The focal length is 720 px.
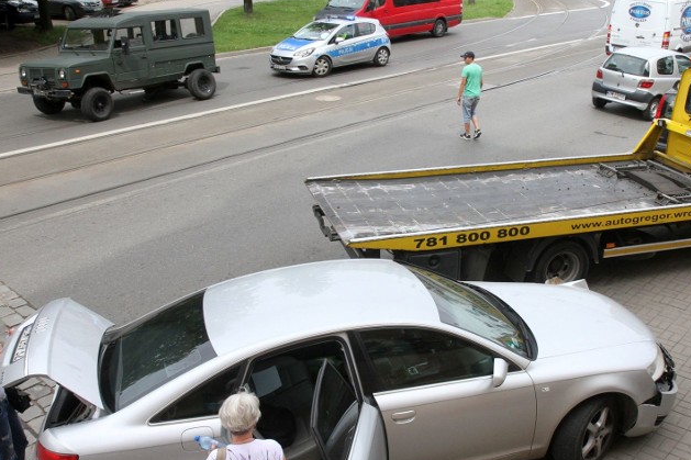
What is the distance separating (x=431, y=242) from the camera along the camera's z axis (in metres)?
6.64

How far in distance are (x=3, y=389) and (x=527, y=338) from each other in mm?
3308

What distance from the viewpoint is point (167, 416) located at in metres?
3.98

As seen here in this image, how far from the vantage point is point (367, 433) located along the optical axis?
12.0 feet

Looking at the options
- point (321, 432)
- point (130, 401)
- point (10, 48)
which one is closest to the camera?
point (321, 432)

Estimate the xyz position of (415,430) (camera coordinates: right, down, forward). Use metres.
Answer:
(0.43, 1.22, 4.34)

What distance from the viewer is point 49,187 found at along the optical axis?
11.4 metres

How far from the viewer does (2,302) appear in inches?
303

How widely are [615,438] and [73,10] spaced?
100ft

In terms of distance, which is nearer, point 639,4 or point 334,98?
point 334,98

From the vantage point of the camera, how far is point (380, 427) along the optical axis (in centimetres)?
382

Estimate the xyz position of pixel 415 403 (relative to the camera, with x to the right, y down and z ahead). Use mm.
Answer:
(422, 1038, 4299)

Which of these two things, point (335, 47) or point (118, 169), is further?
point (335, 47)

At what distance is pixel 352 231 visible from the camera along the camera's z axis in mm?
6759

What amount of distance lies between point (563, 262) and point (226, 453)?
16.8 ft

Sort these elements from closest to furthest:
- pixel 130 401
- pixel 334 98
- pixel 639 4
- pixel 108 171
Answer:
pixel 130 401, pixel 108 171, pixel 334 98, pixel 639 4

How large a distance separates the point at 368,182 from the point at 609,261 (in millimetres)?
3061

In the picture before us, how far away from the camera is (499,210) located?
25.1 ft

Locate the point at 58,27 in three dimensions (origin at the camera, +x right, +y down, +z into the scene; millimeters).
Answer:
(-10911, -7712, 28444)

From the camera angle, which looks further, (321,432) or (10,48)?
(10,48)

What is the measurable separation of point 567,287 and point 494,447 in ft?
6.27

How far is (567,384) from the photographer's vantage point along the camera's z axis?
4585 mm

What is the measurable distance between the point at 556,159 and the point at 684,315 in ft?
8.58
